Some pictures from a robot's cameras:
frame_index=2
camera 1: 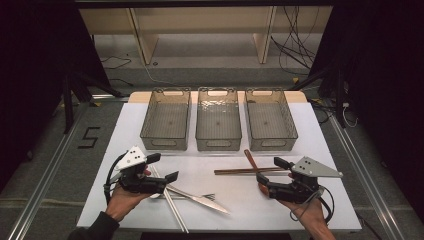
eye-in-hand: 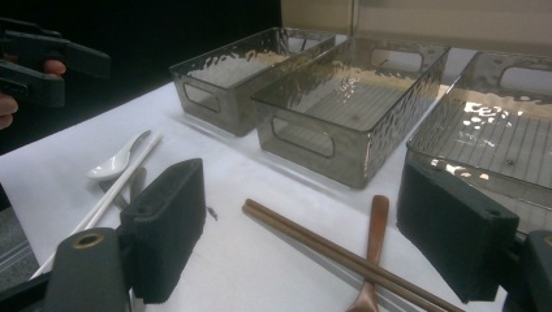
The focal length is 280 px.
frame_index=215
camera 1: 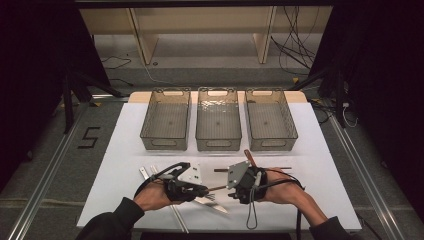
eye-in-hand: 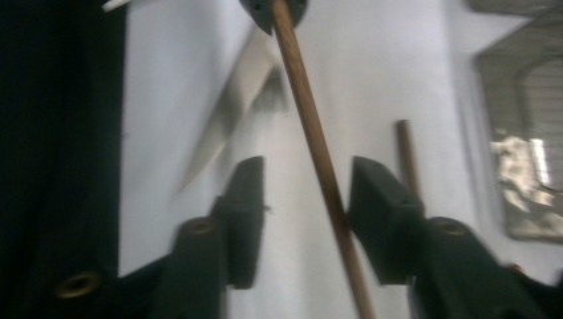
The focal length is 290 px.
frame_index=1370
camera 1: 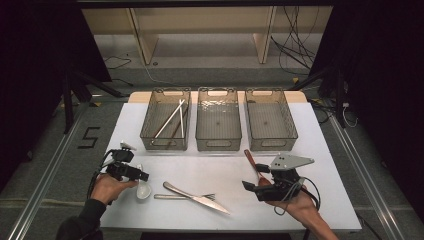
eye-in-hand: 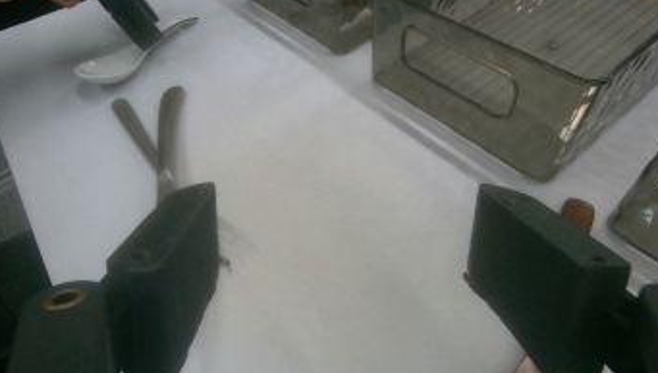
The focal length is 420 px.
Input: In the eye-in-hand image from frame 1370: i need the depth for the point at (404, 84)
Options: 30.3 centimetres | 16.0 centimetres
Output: 30.3 centimetres
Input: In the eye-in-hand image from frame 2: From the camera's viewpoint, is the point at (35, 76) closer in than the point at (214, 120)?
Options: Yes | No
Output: Yes
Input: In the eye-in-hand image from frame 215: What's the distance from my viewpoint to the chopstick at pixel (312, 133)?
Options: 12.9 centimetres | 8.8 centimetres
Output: 8.8 centimetres
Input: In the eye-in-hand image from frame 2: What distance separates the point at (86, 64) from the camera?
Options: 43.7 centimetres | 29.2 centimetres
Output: 29.2 centimetres
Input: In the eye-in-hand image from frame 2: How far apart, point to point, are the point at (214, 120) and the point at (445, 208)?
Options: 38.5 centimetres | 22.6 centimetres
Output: 38.5 centimetres
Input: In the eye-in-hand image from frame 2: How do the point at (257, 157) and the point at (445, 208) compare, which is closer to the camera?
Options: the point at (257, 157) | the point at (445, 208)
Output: the point at (445, 208)
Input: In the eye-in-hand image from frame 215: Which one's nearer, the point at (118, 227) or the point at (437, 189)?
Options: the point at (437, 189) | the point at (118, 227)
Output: the point at (118, 227)
